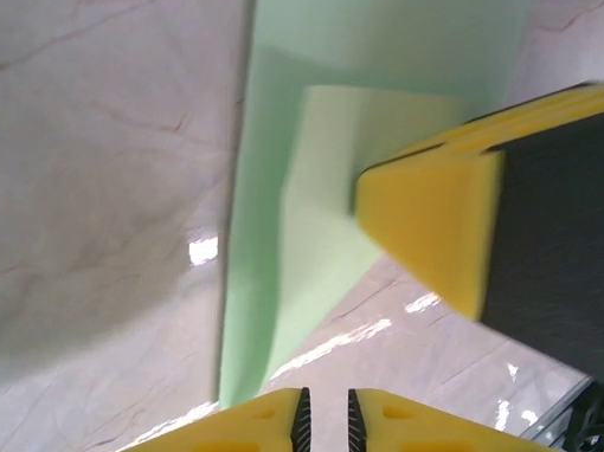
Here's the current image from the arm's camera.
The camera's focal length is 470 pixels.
Between the spot at (582, 167) and the spot at (476, 411), what's the distance, in cm?

18.8 centimetres

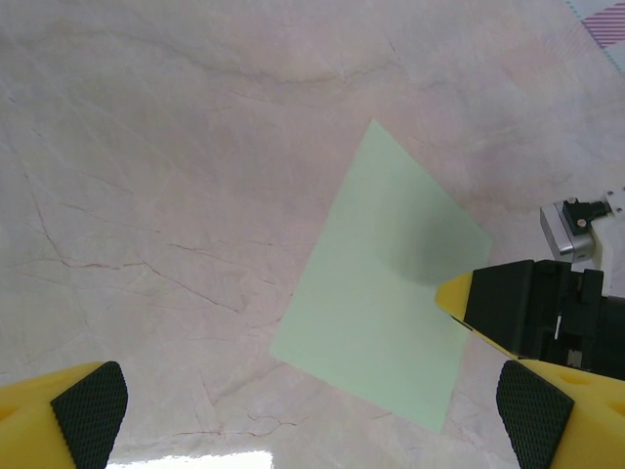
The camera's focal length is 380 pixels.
Between the spot at (386, 383) and the spot at (43, 31), what's the distance, in cm?

29.8 centimetres

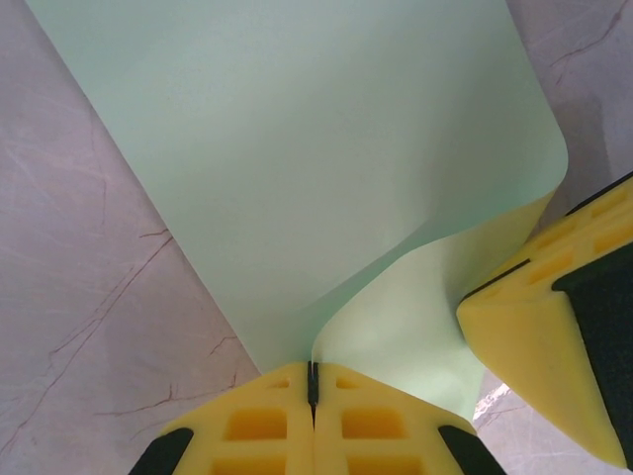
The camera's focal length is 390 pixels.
Between the spot at (460, 22) and the spot at (467, 87), what's the distance, in cm?

1.5 centimetres

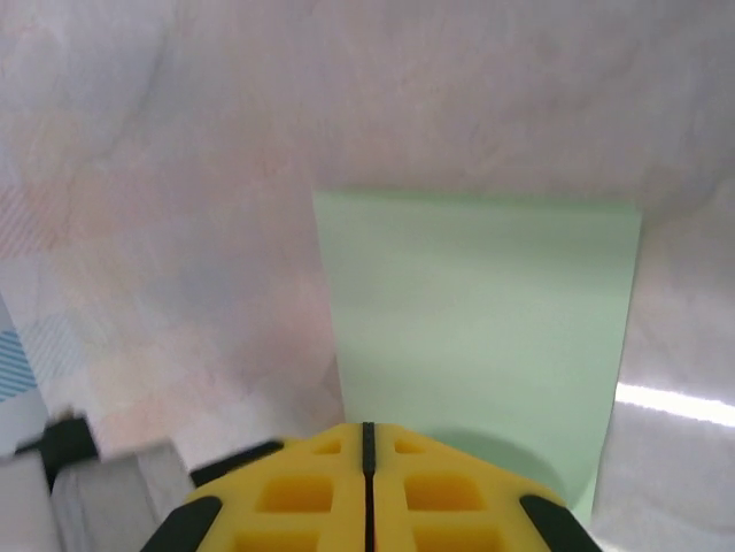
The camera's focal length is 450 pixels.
Between the spot at (640, 138) and the spot at (90, 358), what's the distance, in cm?

42.5 centimetres

